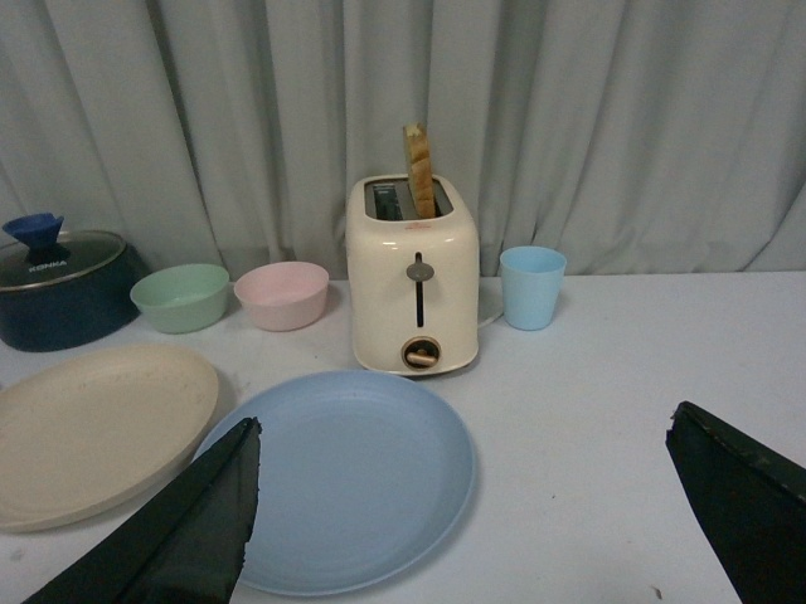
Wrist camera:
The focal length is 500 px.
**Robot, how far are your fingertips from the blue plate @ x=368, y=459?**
Roughly 13.7 in.

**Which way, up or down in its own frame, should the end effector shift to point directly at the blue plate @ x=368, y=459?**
Down.

